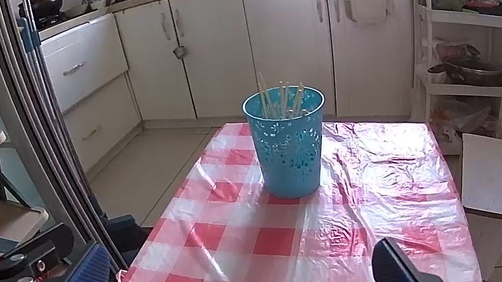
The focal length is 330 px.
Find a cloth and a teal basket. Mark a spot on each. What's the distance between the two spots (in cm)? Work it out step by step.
Cloth: pixel (234, 261), depth ≈ 44.4 cm
Teal basket: pixel (286, 144), depth ≈ 47.7 cm
Difference across the image ≈ 18.3 cm
Depth difference = 47.7 − 44.4 = 3.3 cm
Distance = √(difference across the image² + depth difference²) = √(18.3² + 3.3²) = 18.6 cm
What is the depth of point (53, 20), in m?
1.394
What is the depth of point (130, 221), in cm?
86.0
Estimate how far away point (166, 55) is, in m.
1.581
